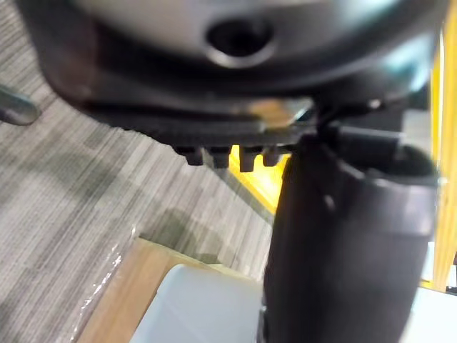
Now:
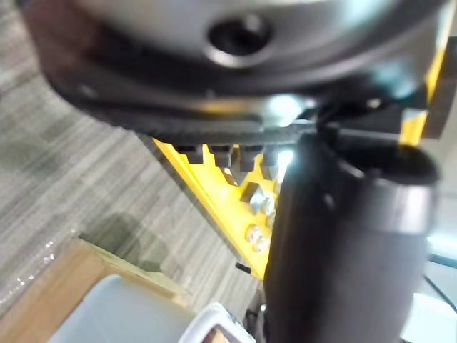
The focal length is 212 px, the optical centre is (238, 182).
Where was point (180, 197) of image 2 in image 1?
[221, 187]
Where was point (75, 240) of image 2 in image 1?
[136, 240]
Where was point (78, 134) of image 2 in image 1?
[117, 140]
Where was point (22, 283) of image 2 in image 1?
[98, 287]
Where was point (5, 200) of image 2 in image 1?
[67, 210]
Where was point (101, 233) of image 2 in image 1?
[158, 230]
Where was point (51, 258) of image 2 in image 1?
[119, 260]
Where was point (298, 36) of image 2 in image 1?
moved
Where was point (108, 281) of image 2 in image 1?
[176, 270]
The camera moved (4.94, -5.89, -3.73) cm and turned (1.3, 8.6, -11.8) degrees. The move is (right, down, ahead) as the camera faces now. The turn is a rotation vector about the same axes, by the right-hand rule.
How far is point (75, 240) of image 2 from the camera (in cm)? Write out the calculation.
Same point in image 1: (136, 240)
Lens distortion: small
With the camera's turn undone = (136, 240) rotated by (-1.3, -8.6, 11.8) degrees = (81, 223)
Shift in y = 223 - 240 = -17 px
Pixels from centre = 223 - 182 = 41 px
Depth = (focal length · move down - pixels from centre · move ahead) / shift = (212 · (-5.89) - 41 · (-3.73)) / (-17) = (-1248.68 - (-152.93)) / (-17) = -1095.75 / (-17) = 64.5 cm
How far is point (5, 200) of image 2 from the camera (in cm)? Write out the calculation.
Same point in image 1: (67, 210)
Lens distortion: small
With the camera's turn undone = (67, 210) rotated by (-1.3, -8.6, 11.8) degrees = (3, 175)
Shift in y = 175 - 200 = -25 px
Pixels from centre = 175 - 182 = -7 px
Depth = (focal length · move down - pixels from centre · move ahead) / shift = (212 · (-5.89) - (-7) · (-3.73)) / (-25) = (-1248.68 - 26.11) / (-25) = -1274.79 / (-25) = 51.0 cm
